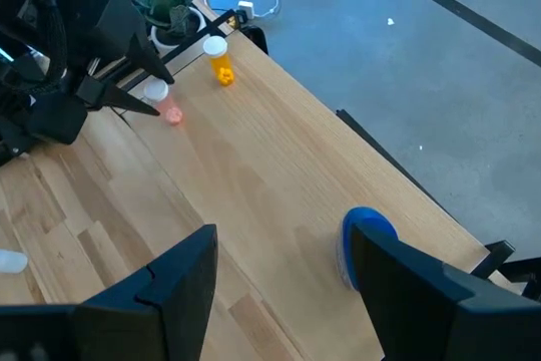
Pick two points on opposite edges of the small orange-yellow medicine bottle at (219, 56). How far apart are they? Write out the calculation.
True span ≈ 6.3 cm
Opposite edges: (210, 37), (232, 82)
Span in the image = √((232 − 210)² + (82 − 37)²) = 50 px
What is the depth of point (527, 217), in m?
1.214
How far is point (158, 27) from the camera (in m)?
0.512
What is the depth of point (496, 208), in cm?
123.9
